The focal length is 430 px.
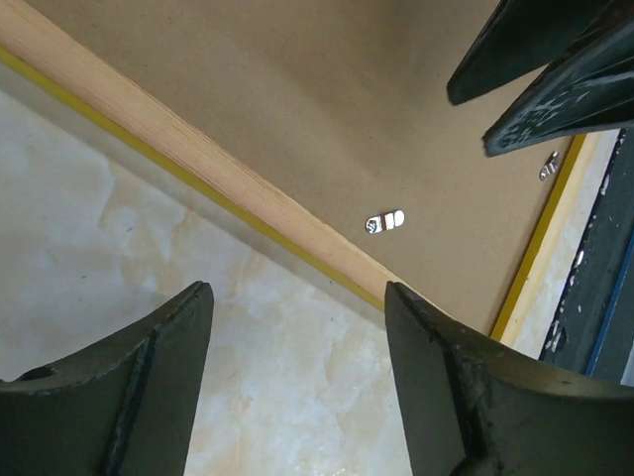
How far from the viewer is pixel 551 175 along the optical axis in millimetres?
287

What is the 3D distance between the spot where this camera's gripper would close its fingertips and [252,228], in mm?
47

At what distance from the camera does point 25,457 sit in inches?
2.04

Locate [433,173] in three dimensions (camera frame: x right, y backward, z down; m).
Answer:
(0.061, -0.227, -0.034)

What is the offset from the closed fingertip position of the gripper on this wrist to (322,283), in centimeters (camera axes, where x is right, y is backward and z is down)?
(0.9, -5.8, 0.2)

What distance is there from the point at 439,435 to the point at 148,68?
5.63 inches

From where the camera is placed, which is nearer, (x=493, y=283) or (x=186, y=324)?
(x=186, y=324)

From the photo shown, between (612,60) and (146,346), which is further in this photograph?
(612,60)

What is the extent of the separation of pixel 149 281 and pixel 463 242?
0.17 metres

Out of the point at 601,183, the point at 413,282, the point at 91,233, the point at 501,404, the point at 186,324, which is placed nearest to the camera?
the point at 501,404

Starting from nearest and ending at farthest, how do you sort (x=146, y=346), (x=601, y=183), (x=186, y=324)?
1. (x=146, y=346)
2. (x=186, y=324)
3. (x=601, y=183)

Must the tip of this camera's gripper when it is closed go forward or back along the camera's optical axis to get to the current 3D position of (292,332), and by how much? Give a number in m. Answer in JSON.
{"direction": "forward", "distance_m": 0.051}

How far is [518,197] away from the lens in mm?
270

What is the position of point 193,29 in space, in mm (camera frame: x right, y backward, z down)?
(-46, -155, -77)

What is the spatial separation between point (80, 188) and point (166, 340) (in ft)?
0.27

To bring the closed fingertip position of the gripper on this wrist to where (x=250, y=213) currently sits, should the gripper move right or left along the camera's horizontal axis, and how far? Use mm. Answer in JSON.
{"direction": "left", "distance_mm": 19}

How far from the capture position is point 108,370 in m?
0.07

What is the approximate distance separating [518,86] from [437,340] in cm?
22.1

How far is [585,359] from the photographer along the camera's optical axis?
1.141ft

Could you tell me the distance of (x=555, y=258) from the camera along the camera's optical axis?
0.32 metres

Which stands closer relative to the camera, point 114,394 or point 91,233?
point 114,394

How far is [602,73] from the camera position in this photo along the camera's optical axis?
0.15 meters

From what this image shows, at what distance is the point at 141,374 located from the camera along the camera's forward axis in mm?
81

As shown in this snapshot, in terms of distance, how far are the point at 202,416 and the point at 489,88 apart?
0.609 feet

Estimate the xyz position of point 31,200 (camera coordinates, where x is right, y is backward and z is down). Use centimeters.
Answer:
(-9.6, -13.9, -1.3)

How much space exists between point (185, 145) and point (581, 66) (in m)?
0.14

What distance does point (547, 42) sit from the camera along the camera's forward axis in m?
0.17
